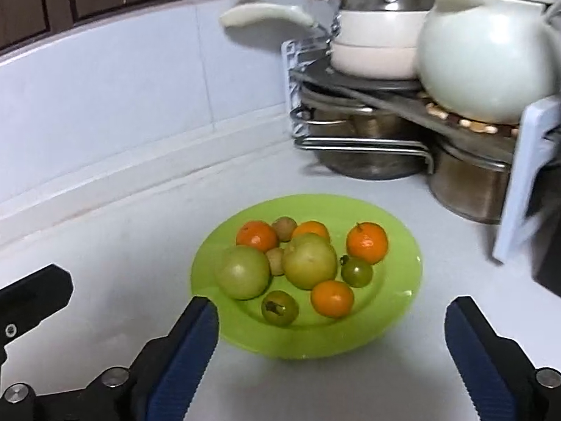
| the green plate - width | 8.5 inches |
